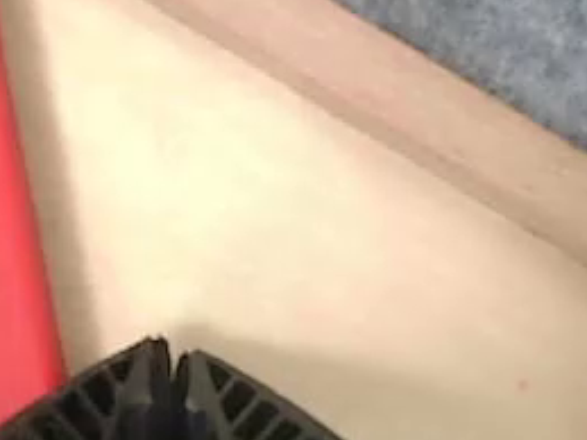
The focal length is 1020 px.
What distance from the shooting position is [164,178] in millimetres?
141

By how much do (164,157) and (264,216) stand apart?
0.053 feet

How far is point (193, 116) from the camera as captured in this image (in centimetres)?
14.1

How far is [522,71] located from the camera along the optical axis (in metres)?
0.141

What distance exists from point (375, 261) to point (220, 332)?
0.023 metres

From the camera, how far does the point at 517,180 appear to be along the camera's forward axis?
0.442 feet

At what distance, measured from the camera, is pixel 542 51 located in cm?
14.1

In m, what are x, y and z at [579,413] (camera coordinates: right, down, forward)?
(0.038, 0.026, 0.140)

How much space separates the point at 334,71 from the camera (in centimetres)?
13.5

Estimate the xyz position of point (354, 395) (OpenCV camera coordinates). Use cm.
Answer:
(0.8, 2.4, 14.0)

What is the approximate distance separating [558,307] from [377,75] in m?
0.040

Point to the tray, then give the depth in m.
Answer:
[406, 100], 0.135 m

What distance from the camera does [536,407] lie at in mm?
140

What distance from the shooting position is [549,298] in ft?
0.462

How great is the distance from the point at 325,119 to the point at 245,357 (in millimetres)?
35
